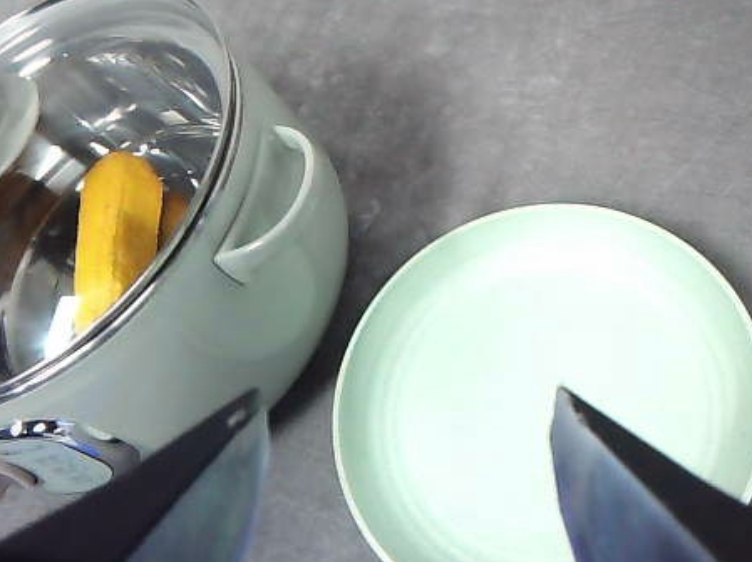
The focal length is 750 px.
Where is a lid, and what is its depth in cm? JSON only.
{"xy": [7, 255], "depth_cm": 44.6}
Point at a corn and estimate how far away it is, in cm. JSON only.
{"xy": [123, 188], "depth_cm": 43.3}
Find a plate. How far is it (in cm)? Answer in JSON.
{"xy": [536, 298], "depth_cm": 38.9}
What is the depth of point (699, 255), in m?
0.346
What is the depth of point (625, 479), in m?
0.098
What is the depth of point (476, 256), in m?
0.403
